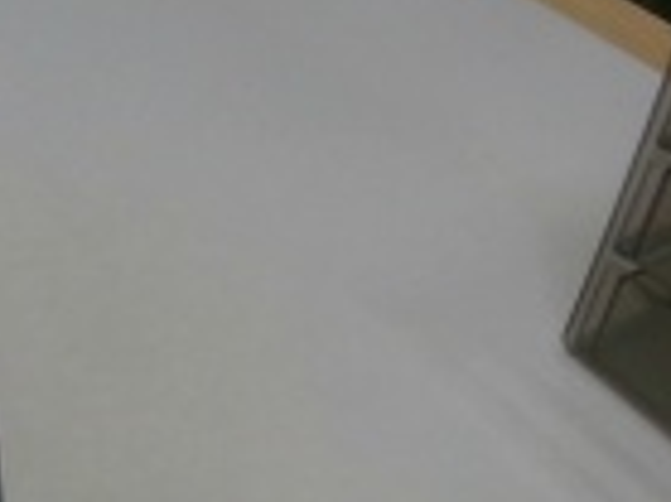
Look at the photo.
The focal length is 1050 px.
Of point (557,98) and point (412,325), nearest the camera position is point (412,325).
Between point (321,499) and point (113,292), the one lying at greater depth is point (113,292).
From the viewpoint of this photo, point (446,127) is 39.4 cm away.
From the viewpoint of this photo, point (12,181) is 32.8 cm away.
